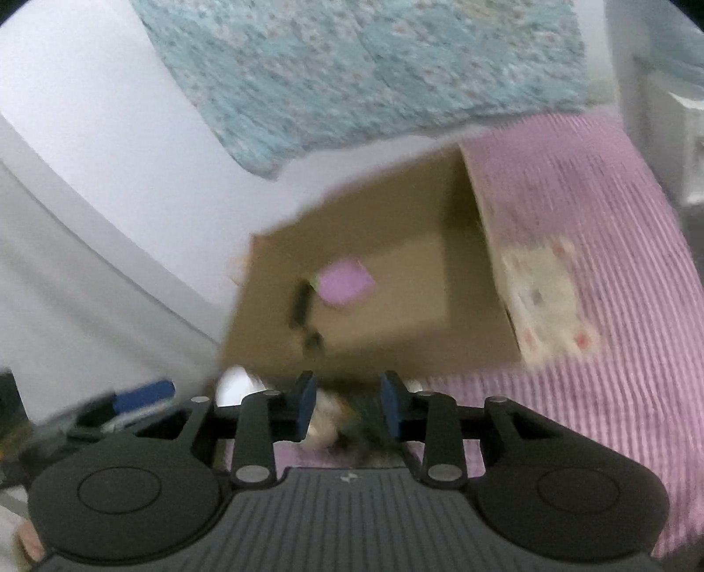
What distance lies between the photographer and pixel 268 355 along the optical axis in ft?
1.365

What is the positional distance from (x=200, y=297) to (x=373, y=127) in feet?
2.508

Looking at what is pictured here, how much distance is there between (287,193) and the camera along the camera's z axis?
4.228ft

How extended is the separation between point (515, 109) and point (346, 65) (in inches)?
20.24

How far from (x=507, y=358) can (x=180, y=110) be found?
47.08 inches

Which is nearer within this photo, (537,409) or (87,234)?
(537,409)

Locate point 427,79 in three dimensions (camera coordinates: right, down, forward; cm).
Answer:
(22.5, -63.0, 76.7)

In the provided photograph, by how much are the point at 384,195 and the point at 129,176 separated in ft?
2.607

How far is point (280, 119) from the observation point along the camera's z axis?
0.985 metres

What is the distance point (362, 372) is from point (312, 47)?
0.918 meters

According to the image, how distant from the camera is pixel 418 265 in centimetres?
40.8

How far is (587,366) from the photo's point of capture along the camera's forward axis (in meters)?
0.228

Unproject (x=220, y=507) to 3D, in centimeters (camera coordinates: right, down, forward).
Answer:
(-2.1, 3.4, 4.3)

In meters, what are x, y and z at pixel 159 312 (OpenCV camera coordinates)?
(-0.715, 0.047, 1.087)

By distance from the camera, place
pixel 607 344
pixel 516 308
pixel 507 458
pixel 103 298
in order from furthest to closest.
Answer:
1. pixel 103 298
2. pixel 516 308
3. pixel 607 344
4. pixel 507 458

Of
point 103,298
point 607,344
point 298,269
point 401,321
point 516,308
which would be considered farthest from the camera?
point 103,298

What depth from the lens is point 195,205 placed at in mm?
929

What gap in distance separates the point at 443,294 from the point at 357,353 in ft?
0.488

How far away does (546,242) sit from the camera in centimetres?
31.8

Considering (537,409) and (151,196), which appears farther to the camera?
(151,196)

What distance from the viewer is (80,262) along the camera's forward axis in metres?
0.837

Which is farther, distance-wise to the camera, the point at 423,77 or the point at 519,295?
the point at 423,77

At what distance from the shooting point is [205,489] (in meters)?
0.046
